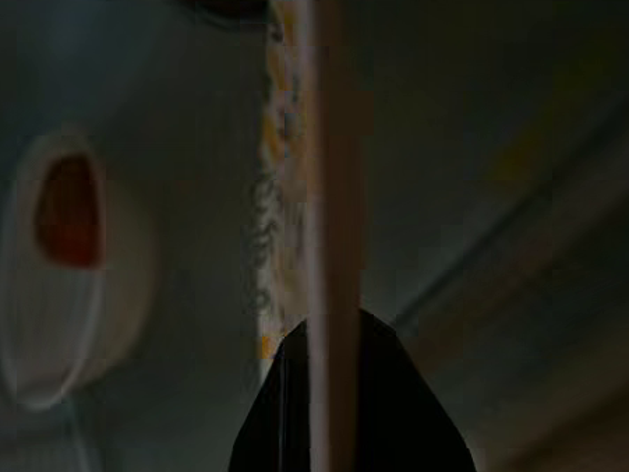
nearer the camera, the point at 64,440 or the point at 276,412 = point at 276,412
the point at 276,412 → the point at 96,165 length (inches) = 10.0
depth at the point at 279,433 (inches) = 2.8
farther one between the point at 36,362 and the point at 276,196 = point at 36,362
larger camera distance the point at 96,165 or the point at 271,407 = point at 96,165
